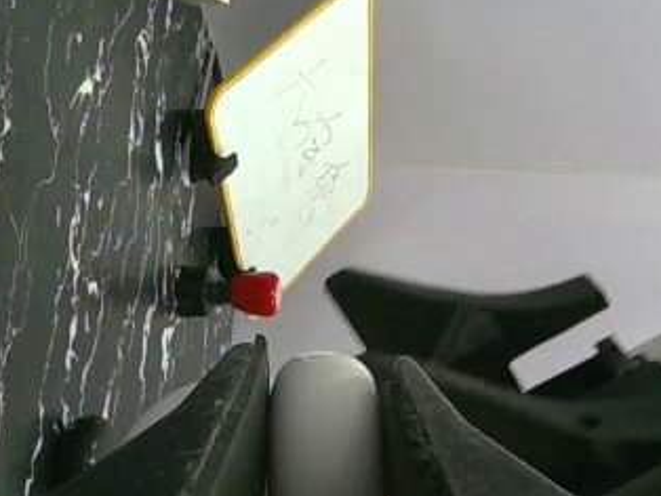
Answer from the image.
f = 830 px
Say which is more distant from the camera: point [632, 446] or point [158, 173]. point [158, 173]
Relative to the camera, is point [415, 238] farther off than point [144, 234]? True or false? true
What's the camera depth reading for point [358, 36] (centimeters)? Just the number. 74.0
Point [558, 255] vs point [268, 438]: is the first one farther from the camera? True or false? true
